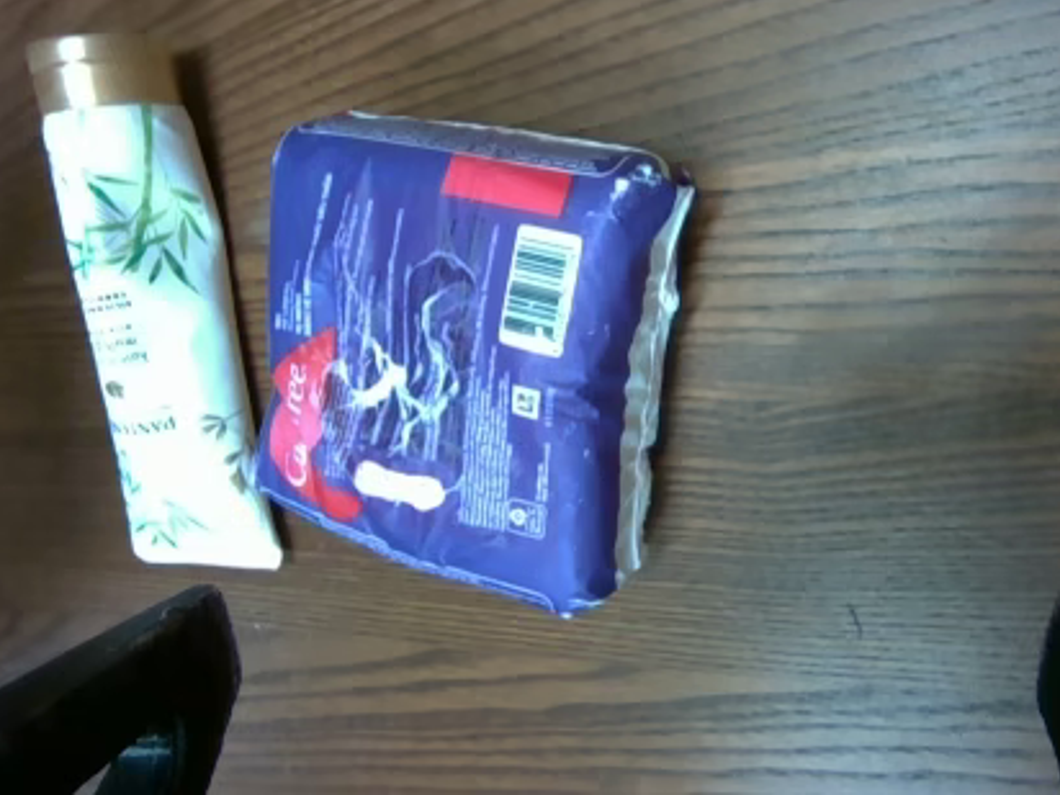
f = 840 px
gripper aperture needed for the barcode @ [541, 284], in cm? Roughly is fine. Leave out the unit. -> 2
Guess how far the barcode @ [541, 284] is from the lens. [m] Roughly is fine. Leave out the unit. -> 0.22
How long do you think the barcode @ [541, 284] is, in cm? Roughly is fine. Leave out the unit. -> 3
